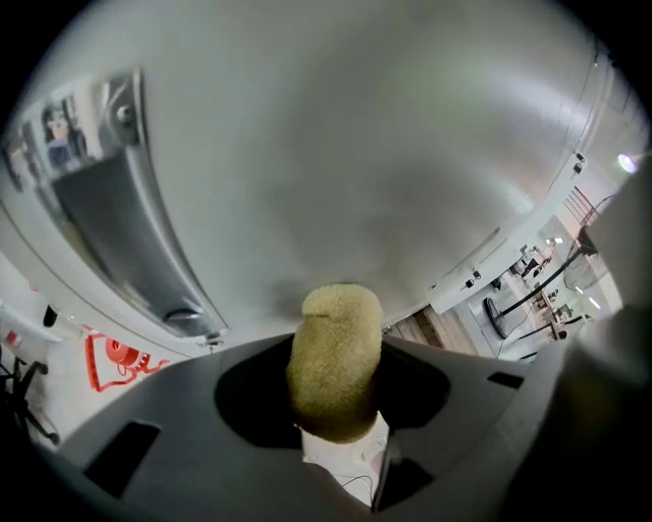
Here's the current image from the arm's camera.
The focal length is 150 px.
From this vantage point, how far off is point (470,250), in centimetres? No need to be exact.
15 centimetres
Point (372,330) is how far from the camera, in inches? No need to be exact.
3 inches
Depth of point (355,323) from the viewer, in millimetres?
71 millimetres
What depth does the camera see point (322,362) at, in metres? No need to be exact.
0.06 metres
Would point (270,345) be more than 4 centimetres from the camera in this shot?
yes
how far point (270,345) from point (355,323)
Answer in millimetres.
44 millimetres
